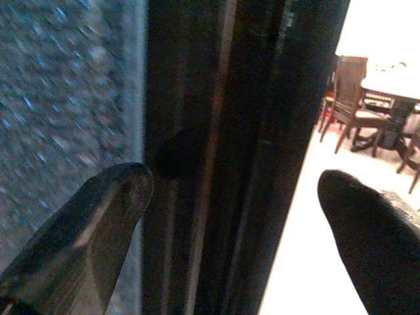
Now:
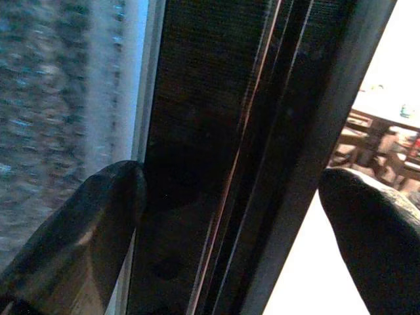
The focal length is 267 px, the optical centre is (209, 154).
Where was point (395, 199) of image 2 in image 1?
on the gripper
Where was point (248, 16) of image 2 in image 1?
out of view
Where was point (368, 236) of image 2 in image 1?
on the gripper
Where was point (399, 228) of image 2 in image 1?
on the gripper
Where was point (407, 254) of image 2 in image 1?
on the gripper
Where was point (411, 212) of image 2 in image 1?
on the gripper
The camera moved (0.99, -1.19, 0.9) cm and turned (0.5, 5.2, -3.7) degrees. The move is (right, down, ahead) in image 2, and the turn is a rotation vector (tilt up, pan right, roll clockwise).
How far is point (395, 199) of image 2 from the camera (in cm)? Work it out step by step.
Match in image 1: it moves with the camera, so can't triangulate
Depth by eye: about 7.1 cm
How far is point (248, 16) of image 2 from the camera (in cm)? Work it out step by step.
Match in image 1: out of view, so can't triangulate
Depth by eye: about 7.1 cm
